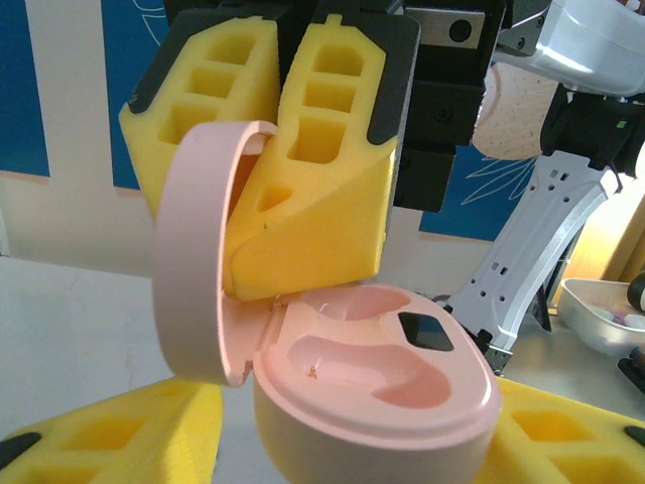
Input: How far do you reckon the spot at (436,323) is from the spot at (436,158) in cm?
Output: ~6.8 centimeters.
Input: Please report the distance between the lens and the spot at (412,331). Answer in cm.
Output: ~7.4 centimeters.
Input: How far would I have to move to get from the spot at (412,331) to the spot at (308,363) in a straight line in cm?
Output: ~2.0 centimeters.
Input: How far does the camera sit from the spot at (369,301) in cm?
Output: ~8.3 centimeters.
